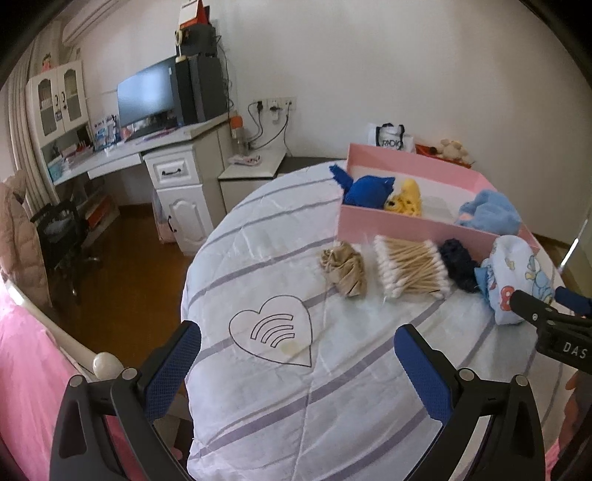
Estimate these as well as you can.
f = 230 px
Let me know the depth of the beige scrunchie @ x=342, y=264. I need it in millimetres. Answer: 200 millimetres.
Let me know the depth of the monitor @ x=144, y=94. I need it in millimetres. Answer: 961 millimetres.
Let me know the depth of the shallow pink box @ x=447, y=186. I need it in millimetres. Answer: 378 millimetres.
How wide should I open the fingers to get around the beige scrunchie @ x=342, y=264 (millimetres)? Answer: 35 millimetres.
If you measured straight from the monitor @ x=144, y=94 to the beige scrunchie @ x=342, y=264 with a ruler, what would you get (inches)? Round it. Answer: 65 inches.
